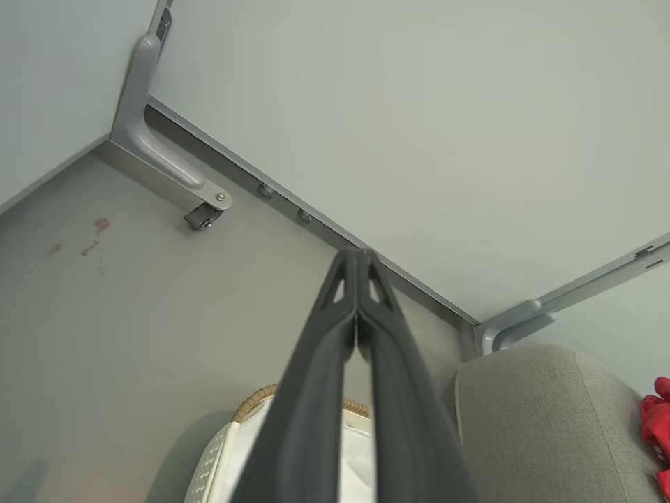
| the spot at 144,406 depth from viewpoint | 435 mm. |
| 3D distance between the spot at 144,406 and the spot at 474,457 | 490 mm. |
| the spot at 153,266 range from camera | 536 mm. |
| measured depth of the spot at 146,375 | 455 mm. |
